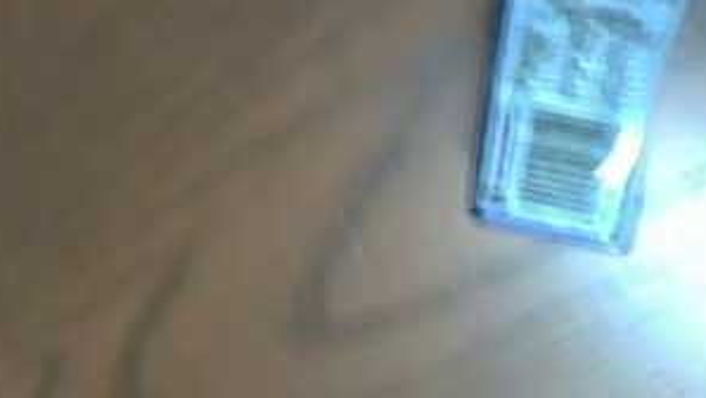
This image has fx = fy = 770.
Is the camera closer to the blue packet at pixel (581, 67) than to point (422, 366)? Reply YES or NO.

YES

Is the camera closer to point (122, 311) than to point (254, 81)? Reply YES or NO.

NO

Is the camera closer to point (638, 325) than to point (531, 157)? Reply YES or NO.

NO

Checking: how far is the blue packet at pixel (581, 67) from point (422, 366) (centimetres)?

11.6 centimetres

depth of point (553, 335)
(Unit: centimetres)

22.1 centimetres

